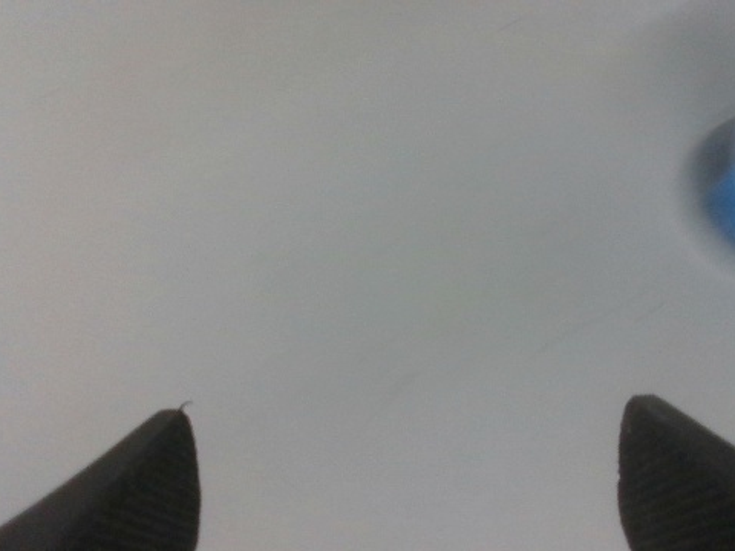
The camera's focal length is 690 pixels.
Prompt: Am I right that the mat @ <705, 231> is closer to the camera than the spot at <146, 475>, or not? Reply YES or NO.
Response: NO

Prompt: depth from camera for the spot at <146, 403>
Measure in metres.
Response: 0.377

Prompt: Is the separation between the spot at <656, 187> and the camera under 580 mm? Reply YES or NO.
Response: YES

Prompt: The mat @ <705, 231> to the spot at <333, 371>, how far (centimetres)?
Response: 19.9

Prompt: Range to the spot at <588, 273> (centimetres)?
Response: 34.5

